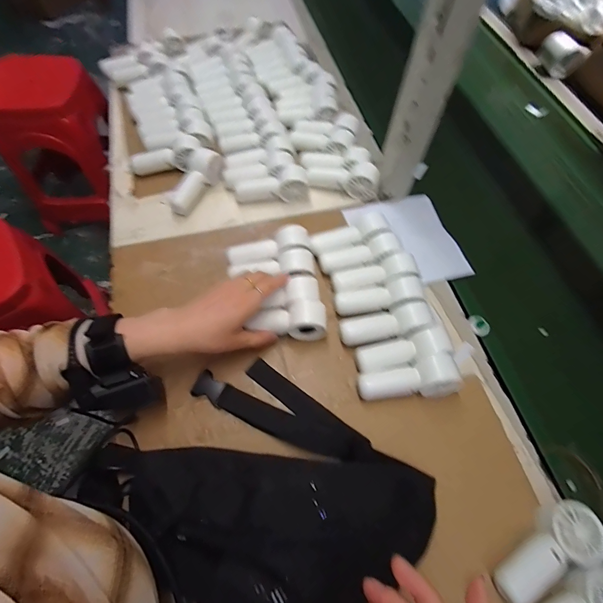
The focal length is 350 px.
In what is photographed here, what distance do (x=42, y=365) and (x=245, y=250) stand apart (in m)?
0.250

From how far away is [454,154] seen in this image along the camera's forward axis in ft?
2.569

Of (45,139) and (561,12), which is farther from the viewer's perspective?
(45,139)

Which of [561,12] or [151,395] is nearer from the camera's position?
[151,395]

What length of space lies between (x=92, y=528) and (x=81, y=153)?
4.081 feet

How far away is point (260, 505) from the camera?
28.3 centimetres

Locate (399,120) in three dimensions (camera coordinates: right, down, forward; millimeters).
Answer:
(125, -233, 454)

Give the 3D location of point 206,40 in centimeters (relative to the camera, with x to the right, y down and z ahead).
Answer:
(-18.4, -50.7, 68.7)

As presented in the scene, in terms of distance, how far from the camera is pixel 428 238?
0.531 m

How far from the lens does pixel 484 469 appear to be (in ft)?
1.242

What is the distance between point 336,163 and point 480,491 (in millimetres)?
471

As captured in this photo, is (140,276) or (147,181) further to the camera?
(147,181)

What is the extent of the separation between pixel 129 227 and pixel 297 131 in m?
0.308

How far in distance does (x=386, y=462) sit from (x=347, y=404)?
0.245 ft

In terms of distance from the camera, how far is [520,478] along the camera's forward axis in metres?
0.365

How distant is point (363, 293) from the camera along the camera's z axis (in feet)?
1.457

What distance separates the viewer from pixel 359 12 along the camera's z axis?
1974mm

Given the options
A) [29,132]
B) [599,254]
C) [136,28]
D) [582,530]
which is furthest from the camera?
[29,132]

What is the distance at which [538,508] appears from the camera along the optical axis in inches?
13.57

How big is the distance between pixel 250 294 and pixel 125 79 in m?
0.549

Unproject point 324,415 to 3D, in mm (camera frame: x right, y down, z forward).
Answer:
(26, 128, 398)

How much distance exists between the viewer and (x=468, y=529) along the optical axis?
354 millimetres

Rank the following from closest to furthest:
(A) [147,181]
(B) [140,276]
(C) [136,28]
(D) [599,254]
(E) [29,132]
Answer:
1. (B) [140,276]
2. (A) [147,181]
3. (D) [599,254]
4. (C) [136,28]
5. (E) [29,132]
